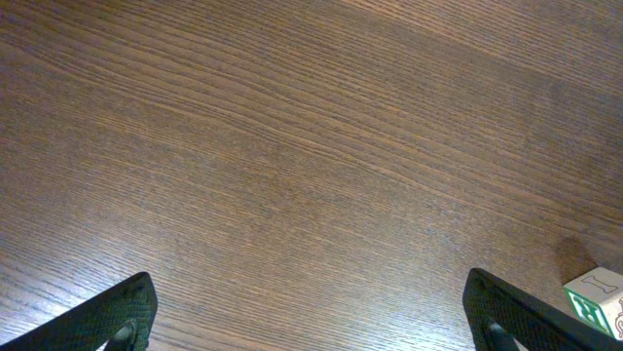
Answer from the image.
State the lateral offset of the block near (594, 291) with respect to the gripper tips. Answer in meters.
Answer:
right 0.193
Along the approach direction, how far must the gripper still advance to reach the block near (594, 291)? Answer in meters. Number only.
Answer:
0.087
